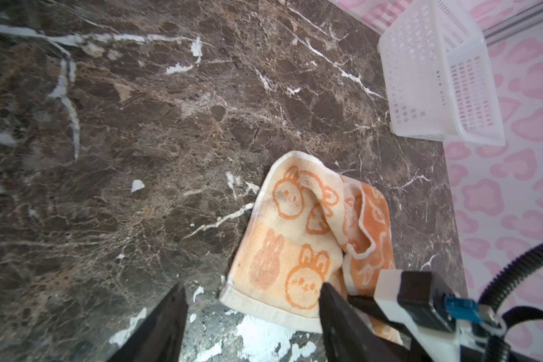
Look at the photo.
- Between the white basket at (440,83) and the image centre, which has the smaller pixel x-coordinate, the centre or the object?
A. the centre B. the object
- A
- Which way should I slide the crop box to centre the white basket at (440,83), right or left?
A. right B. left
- A
